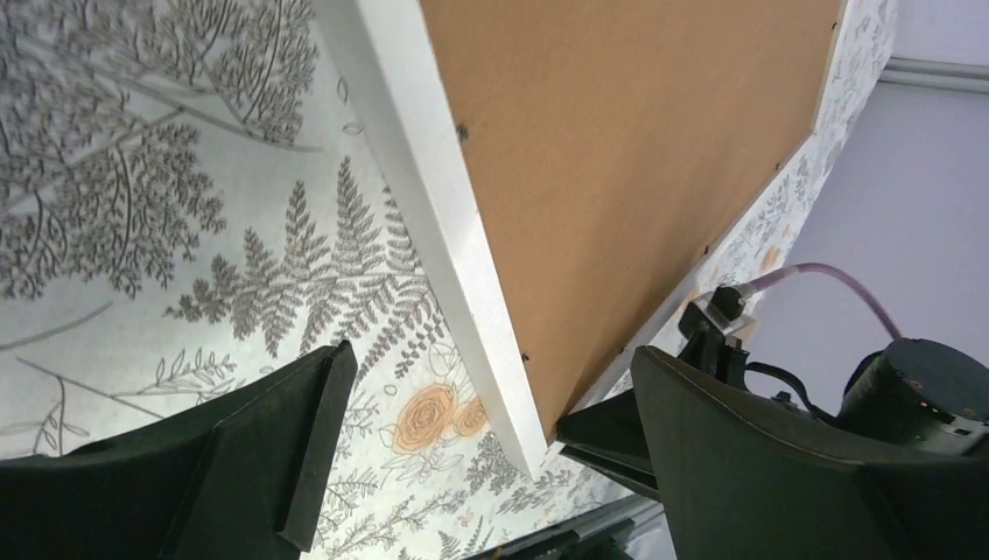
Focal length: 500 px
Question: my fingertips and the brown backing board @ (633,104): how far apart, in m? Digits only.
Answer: 0.160

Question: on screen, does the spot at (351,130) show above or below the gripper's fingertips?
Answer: above

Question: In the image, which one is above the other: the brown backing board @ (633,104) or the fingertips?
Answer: the brown backing board @ (633,104)

